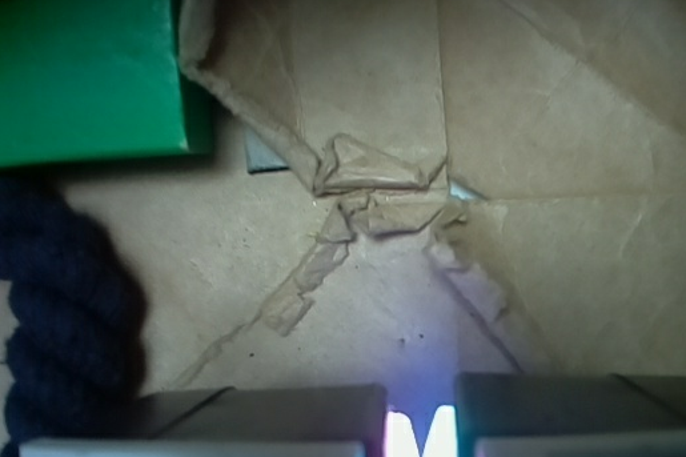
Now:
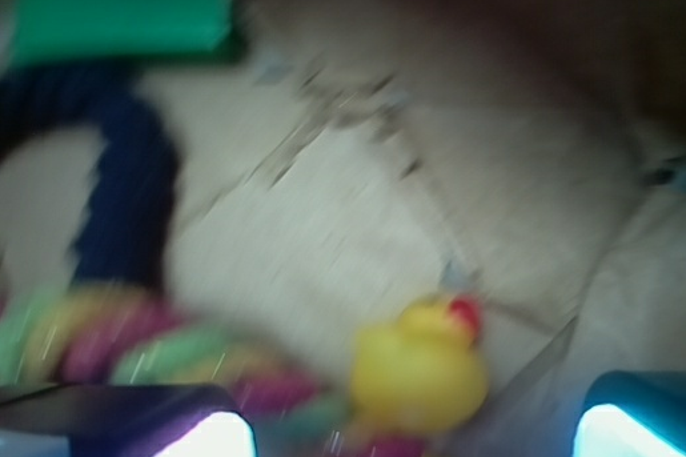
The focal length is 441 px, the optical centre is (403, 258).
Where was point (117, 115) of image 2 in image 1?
[30, 265]
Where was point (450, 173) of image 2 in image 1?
[546, 304]
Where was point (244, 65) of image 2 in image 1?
[215, 165]
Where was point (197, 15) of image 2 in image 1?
[138, 98]
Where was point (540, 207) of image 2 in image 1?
[680, 343]
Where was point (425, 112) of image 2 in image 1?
[499, 213]
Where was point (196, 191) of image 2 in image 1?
[165, 359]
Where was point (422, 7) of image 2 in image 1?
[476, 54]
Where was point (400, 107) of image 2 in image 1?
[460, 208]
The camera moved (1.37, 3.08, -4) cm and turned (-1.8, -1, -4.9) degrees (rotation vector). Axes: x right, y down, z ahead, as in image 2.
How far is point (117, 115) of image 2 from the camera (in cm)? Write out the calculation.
In image 1: (30, 265)
Lens distortion: too large to triangulate
Depth ≈ 10.9 cm
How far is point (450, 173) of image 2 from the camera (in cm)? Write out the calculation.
In image 1: (546, 304)
Lens distortion: small
Corrected for the turn = (546, 304) rotated by (1.8, 1, 4.9) degrees = (550, 303)
Shift in y = 303 - 173 = 130 px
Pixels from centre = 303 - 258 = 45 px
Depth = (focal length × move down - pixels from centre × move ahead) / shift = (441 × 3.08 - 45 × (-4)) / 130 = (1358.28 - (-180)) / 130 = 1538.28 / 130 = 11.8 cm
